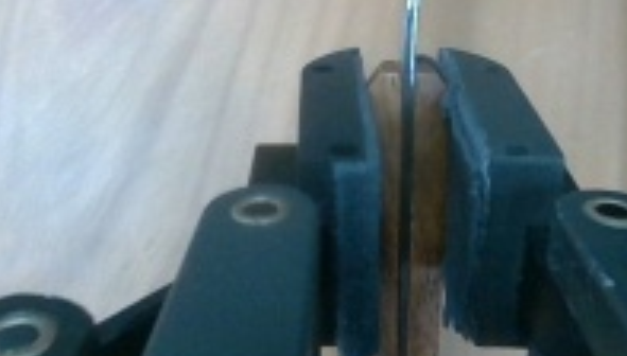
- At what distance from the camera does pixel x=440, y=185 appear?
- 100 millimetres.
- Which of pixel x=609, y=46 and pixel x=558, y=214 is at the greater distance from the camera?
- Pixel x=609, y=46.
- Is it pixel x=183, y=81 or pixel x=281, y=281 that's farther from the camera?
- Pixel x=183, y=81.
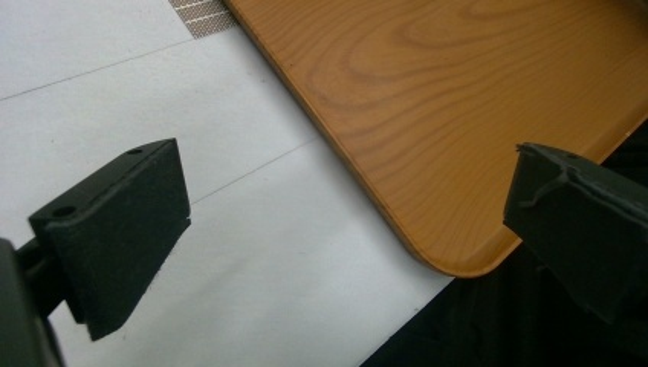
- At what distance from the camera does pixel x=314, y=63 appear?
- 207 millimetres.
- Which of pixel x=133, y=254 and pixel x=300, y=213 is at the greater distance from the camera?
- Pixel x=300, y=213.
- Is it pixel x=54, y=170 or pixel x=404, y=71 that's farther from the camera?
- Pixel x=404, y=71.
